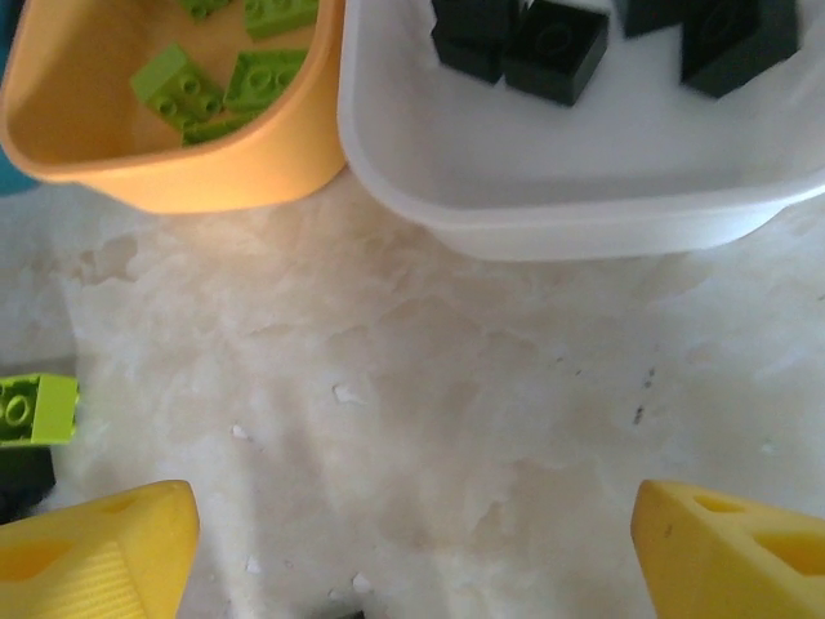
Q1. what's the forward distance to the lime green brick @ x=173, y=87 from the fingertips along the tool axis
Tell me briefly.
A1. 8.0 inches.

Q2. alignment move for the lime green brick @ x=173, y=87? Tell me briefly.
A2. The move is 4.6 inches left and 2.6 inches up.

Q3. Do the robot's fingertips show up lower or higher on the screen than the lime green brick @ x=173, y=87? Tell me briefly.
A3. In the photo, the robot's fingertips appear lower than the lime green brick @ x=173, y=87.

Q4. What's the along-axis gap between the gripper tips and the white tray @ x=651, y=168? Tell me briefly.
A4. Looks like 5.3 inches.

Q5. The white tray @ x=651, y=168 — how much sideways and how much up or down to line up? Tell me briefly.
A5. Move 3.7 inches right and 1.5 inches up.

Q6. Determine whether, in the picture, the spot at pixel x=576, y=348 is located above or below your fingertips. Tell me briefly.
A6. The spot at pixel x=576, y=348 appears above the fingertips in the picture.

